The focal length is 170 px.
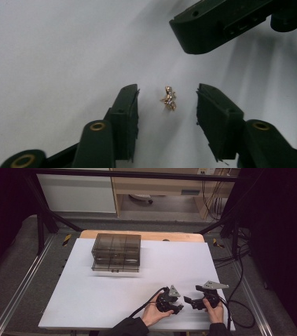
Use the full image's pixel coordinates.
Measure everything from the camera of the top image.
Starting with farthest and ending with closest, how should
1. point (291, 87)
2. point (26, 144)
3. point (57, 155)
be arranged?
1. point (291, 87)
2. point (26, 144)
3. point (57, 155)

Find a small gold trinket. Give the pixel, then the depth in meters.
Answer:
(170,98), 0.126 meters

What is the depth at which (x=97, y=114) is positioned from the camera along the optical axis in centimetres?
11.3

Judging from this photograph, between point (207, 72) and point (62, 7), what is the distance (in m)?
0.144

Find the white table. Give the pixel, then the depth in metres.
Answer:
(55,45), 0.136 metres

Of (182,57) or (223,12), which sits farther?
(182,57)

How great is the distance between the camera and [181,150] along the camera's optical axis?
109 millimetres

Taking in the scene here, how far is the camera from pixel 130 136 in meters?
0.074

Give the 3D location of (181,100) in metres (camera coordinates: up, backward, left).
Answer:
(-0.013, -0.127, -0.024)

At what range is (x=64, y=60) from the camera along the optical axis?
0.130 meters

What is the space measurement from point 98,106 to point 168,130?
0.165 feet

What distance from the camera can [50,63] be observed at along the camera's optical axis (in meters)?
0.126

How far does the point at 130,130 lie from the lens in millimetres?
75

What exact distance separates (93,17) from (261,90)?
0.161 m

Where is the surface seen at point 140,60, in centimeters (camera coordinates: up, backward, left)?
(2.0, -14.0, 0.7)

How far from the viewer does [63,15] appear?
15.3cm

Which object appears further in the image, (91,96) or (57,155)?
(91,96)

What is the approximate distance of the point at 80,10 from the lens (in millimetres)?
159

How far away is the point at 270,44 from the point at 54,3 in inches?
8.57
